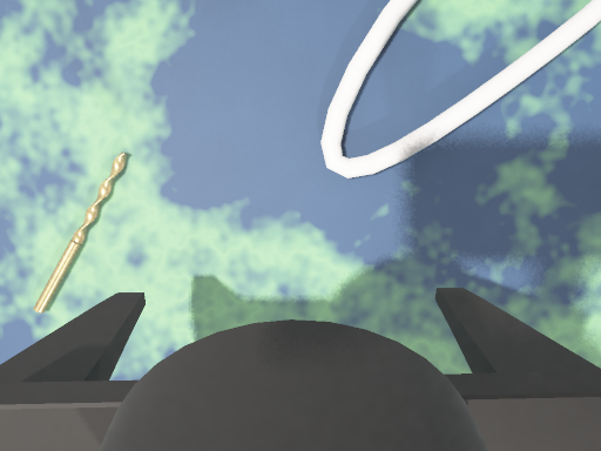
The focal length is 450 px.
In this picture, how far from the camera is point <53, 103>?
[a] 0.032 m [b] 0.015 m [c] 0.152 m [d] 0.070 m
[c] 0.152 m

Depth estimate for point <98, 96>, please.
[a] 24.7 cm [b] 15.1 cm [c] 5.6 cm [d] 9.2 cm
[b] 15.1 cm

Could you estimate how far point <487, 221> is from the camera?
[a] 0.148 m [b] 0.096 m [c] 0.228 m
[a] 0.148 m

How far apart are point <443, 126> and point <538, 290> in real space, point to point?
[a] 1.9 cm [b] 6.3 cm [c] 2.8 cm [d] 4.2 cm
[b] 6.3 cm

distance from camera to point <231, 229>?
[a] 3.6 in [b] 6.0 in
[b] 6.0 in

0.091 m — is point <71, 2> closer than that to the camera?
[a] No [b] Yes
[a] No

